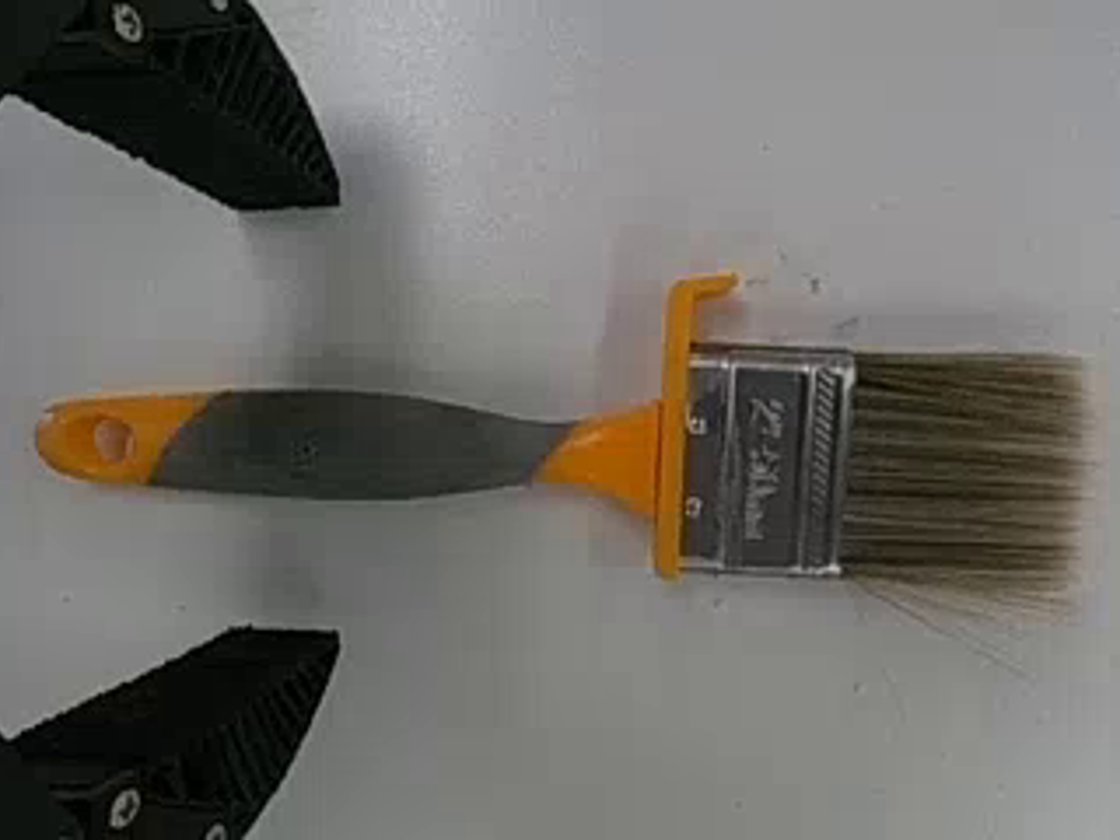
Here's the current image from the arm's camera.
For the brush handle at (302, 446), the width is 0.02 metres.
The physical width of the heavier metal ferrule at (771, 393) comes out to 0.03 metres.
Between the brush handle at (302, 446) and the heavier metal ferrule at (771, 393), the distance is 0.10 metres.
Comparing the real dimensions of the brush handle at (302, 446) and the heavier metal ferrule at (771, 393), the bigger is the brush handle.
